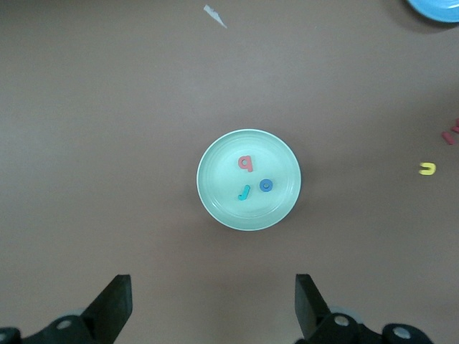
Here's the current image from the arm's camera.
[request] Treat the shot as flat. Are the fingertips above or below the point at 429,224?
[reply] In the shot, the fingertips are below the point at 429,224.
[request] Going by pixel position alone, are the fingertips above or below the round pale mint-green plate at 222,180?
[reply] In the picture, the fingertips are below the round pale mint-green plate at 222,180.
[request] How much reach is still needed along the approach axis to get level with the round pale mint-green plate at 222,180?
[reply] I'd say 389 mm.
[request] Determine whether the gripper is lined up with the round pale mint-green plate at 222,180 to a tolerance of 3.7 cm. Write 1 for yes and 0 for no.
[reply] 1
